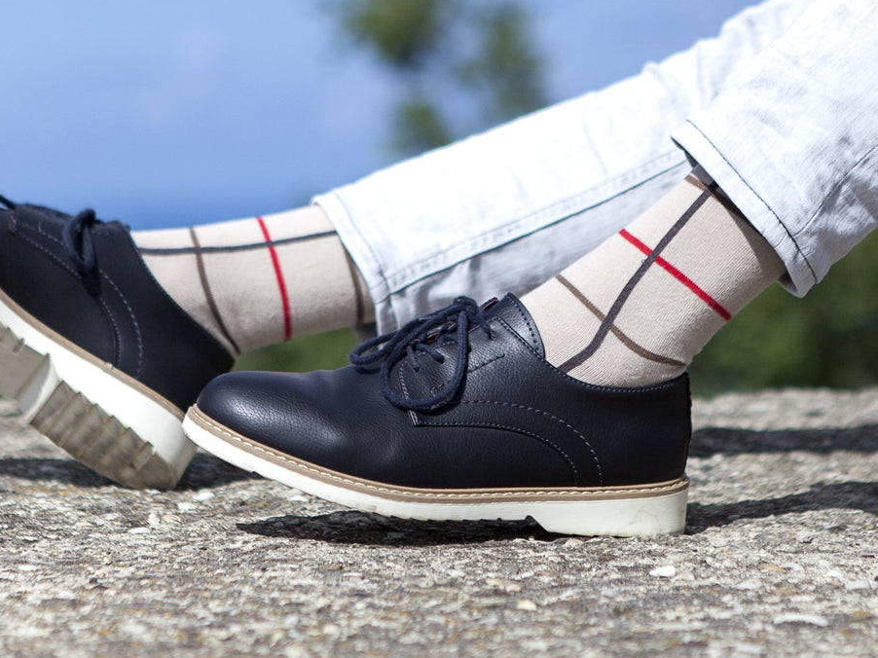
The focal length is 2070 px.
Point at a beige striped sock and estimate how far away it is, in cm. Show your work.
Location: (654, 290)
Opposite edges: (548, 358), (752, 229)
Span in pixels = √((752 - 548)² + (358 - 229)²) = 241 px
Physical span ≈ 13.5 cm
Depth = focal length · physical span / span in pixels = 2070 · 13.5 / 241 = 116.0 cm
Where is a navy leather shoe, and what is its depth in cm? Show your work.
Location: (458, 431)
Opposite edges: (189, 410), (682, 452)
Span in pixels = √((682 - 189)² + (452 - 410)²) = 495 px
Physical span ≈ 27.9 cm
Depth = focal length · physical span / span in pixels = 2070 · 27.9 / 495 = 116.7 cm
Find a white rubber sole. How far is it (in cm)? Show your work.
Location: (461, 504)
Opposite edges: (183, 428), (685, 521)
Span in pixels = √((685 - 183)² + (521 - 428)²) = 511 px
Physical span ≈ 28.9 cm
Depth = focal length · physical span / span in pixels = 2070 · 28.9 / 511 = 117.1 cm
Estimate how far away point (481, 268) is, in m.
1.303
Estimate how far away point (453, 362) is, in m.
1.172
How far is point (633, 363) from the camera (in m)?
1.164
